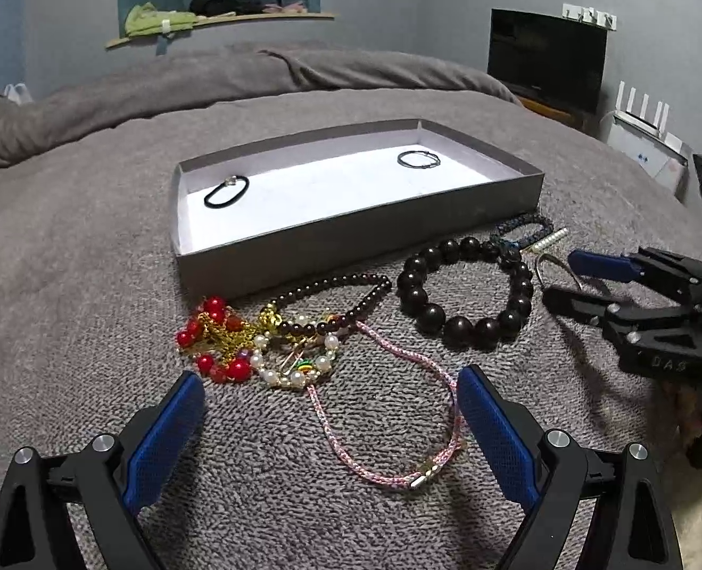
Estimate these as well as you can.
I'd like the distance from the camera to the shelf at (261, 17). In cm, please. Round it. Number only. 164
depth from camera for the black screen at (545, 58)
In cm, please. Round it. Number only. 112
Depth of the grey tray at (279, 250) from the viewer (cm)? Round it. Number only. 17
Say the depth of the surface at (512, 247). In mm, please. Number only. 195
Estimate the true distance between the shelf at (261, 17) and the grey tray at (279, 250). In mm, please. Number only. 2420
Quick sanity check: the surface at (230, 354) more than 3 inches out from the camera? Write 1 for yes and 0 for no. 1
